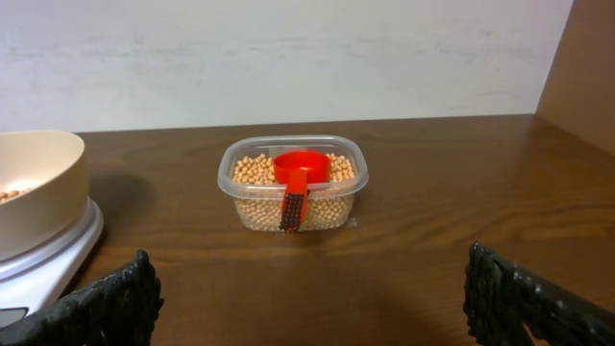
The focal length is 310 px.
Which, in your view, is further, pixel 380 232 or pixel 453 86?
pixel 453 86

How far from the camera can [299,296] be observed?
28.0 cm

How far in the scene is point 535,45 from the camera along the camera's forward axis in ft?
1.91

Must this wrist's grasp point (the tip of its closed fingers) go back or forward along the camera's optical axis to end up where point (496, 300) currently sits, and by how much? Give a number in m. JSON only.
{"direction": "back", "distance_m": 0.021}

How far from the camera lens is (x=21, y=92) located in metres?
0.54

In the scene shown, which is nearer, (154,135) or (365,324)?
(365,324)

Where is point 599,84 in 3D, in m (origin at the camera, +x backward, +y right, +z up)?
(-0.521, 0.496, 0.147)

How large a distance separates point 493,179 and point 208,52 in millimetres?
490

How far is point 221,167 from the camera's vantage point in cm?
33.3

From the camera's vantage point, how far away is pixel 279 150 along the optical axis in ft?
1.29

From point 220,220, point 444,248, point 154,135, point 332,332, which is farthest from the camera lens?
point 154,135

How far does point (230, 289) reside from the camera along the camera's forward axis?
287 millimetres

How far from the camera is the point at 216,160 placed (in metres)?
0.49

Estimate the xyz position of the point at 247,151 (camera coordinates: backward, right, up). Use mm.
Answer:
(-384, -70, 24)

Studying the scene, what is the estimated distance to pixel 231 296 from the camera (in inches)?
11.06

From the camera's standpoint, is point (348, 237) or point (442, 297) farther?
point (348, 237)

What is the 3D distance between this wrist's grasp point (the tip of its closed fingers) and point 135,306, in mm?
47

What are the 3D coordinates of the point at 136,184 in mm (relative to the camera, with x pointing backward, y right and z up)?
(-440, -237, -18)

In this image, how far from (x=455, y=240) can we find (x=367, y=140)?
254mm

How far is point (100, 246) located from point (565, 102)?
0.78m

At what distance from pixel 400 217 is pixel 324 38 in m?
0.34

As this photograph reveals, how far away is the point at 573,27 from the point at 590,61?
7.6cm

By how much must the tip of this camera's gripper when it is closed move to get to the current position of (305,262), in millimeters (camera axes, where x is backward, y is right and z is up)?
(-218, 1, -57)

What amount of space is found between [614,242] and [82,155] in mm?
552

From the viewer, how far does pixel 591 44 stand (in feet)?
1.74

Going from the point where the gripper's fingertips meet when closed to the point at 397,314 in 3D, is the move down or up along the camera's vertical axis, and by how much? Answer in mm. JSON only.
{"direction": "down", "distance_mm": 86}

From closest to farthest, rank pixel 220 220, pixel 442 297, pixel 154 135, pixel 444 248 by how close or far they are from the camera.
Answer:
pixel 442 297
pixel 444 248
pixel 220 220
pixel 154 135
